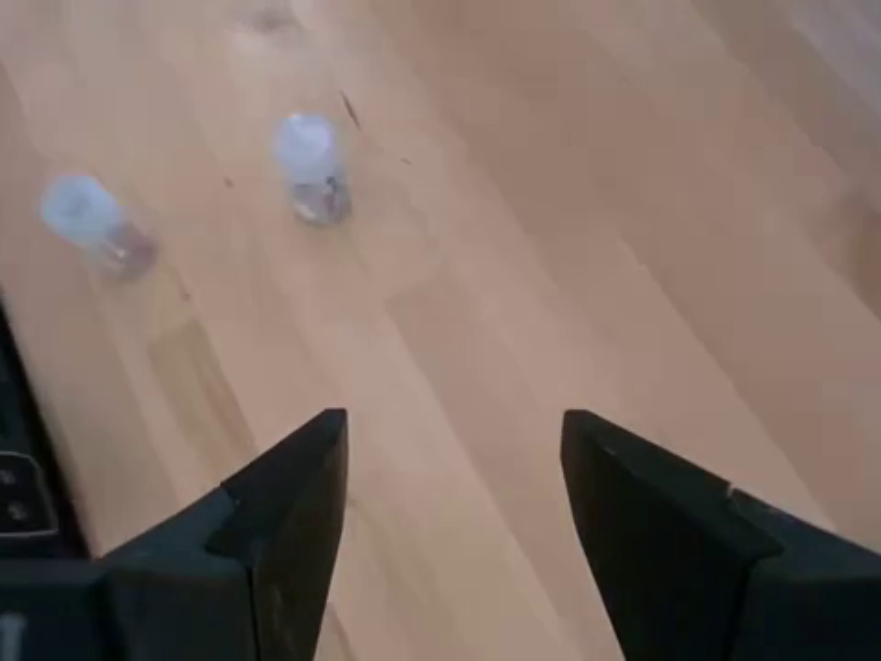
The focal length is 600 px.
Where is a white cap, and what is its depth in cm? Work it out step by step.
Location: (83, 212)
Edge pixels: (52, 182), (105, 235)
Size in pixels = √((105 - 52)² + (235 - 182)²) = 75 px
Physical size ≈ 3.6 cm
Distance from the camera = focal length × physical size / size in pixels = 600 × 3.6 / 75 = 28.8 cm
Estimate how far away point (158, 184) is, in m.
0.362
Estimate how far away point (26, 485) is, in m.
0.282
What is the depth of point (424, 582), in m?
0.291
